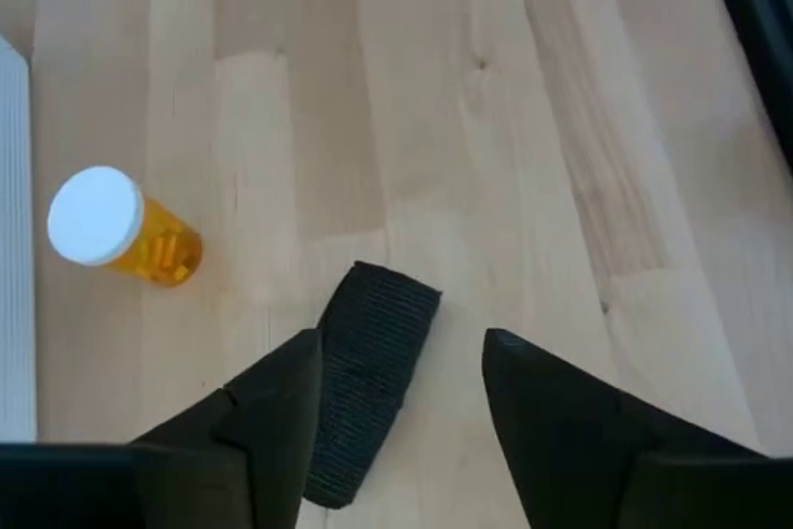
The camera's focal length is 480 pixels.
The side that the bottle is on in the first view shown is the left.
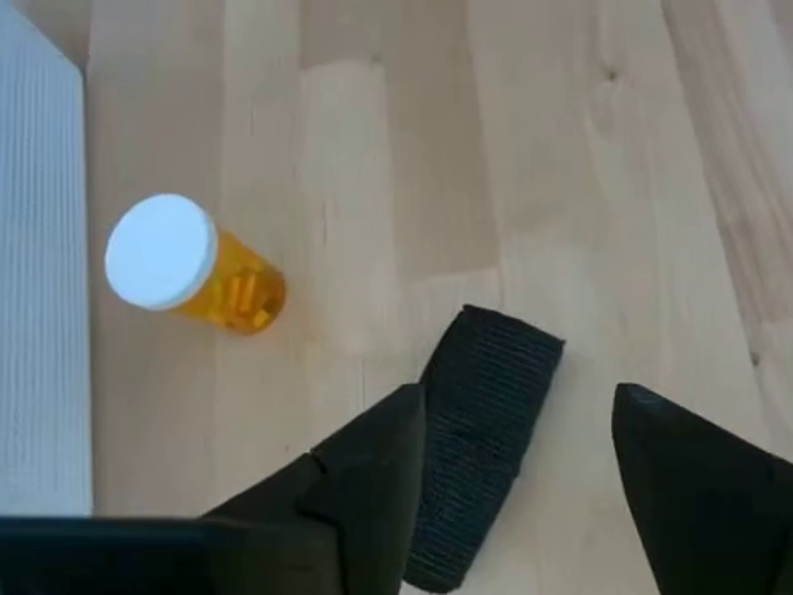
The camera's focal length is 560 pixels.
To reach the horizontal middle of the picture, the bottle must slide right.
